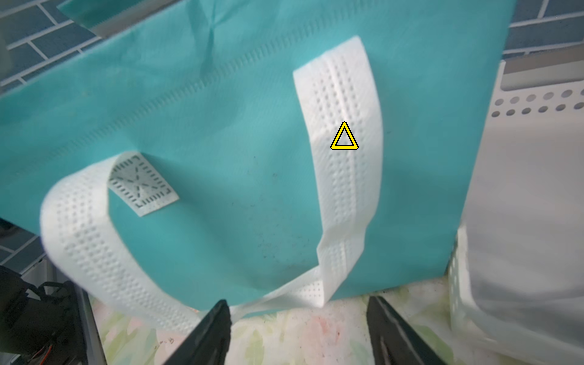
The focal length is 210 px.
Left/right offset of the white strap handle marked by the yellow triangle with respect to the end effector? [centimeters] 1.6 cm to the right.
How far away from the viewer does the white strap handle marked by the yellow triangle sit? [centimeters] 6.9 cm.
